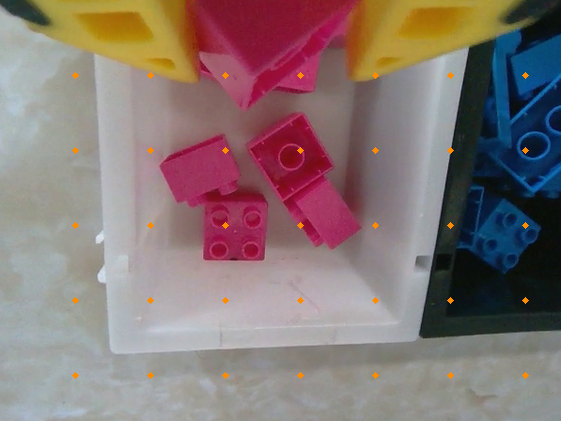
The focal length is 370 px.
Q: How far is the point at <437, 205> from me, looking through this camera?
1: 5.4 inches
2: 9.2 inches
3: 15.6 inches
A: 1
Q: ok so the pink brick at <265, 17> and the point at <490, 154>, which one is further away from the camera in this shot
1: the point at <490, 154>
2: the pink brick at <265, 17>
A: 1
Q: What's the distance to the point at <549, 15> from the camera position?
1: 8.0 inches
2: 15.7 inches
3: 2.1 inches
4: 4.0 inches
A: 1
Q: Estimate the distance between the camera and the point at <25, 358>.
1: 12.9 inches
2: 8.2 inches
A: 2
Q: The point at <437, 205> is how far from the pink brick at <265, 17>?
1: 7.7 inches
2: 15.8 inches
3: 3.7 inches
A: 3
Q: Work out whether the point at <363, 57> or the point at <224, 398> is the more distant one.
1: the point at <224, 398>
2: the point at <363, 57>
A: 1
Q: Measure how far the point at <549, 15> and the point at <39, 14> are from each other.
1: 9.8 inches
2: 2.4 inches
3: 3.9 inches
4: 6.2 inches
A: 1
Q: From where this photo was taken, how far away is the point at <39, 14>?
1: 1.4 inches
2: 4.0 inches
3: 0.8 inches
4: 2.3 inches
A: 4
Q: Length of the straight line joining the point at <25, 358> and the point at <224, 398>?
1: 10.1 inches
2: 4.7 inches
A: 2
